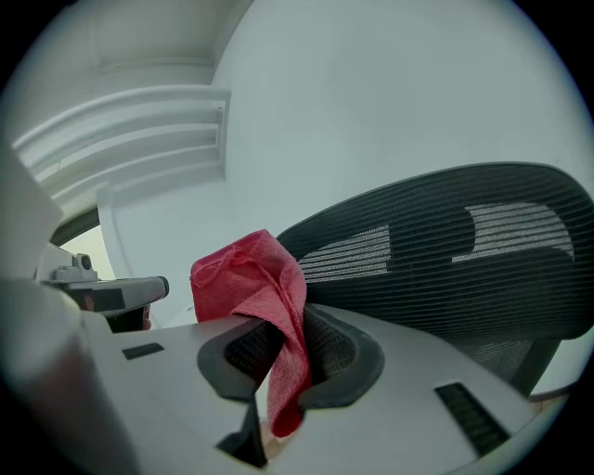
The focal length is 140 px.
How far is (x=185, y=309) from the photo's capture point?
2.407 ft

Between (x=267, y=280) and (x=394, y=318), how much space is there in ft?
0.383

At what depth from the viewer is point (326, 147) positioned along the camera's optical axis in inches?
15.75

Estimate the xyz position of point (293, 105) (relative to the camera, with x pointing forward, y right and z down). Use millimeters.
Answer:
(408, -13, -480)

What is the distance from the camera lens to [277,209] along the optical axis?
0.687 meters

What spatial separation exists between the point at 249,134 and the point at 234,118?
9.58 inches

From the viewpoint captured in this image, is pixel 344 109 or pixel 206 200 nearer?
pixel 344 109

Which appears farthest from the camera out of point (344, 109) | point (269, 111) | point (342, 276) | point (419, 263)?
point (269, 111)

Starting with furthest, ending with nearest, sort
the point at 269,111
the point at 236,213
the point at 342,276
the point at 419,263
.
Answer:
the point at 236,213, the point at 269,111, the point at 342,276, the point at 419,263

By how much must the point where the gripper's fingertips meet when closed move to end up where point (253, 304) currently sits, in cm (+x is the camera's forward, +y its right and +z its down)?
(-1.2, -2.5, -0.2)

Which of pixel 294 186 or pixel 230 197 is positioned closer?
pixel 294 186

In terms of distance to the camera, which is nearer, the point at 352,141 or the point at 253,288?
the point at 253,288

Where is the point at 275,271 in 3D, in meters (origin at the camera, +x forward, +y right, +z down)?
(0.109, -0.017, 0.029)

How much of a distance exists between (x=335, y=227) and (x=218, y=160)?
136.7 cm

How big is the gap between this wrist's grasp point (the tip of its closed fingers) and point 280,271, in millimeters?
25

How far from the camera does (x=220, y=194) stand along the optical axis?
1051 mm

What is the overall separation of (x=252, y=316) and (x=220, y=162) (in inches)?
53.39

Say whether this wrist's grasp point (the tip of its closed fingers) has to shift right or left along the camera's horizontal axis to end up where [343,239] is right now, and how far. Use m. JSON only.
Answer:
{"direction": "right", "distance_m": 0.046}

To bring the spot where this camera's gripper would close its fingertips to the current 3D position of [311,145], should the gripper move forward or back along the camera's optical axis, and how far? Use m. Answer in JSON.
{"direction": "forward", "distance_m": 0.325}

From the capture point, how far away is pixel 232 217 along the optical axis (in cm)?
109.2

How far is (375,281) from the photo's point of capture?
10.6cm

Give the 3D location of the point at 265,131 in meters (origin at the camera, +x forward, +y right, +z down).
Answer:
(0.553, -0.144, -0.480)

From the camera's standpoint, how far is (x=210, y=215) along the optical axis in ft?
3.238

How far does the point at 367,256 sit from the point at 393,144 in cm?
34.2

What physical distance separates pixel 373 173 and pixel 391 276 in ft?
1.100

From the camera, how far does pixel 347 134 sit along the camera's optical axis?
339 mm

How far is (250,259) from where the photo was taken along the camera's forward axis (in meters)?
0.106
